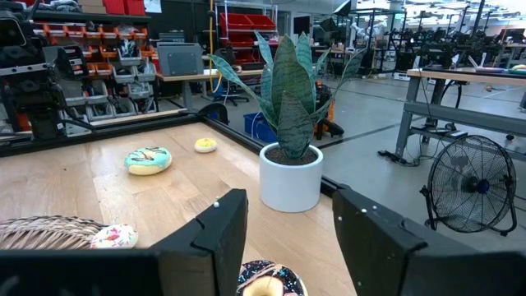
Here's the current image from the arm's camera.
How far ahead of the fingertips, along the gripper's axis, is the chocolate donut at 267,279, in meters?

roughly 0.091m

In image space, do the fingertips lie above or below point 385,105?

below

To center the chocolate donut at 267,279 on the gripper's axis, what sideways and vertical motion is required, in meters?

left: 0.009m, down: 0.139m

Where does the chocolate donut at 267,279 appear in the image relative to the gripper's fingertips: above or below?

below

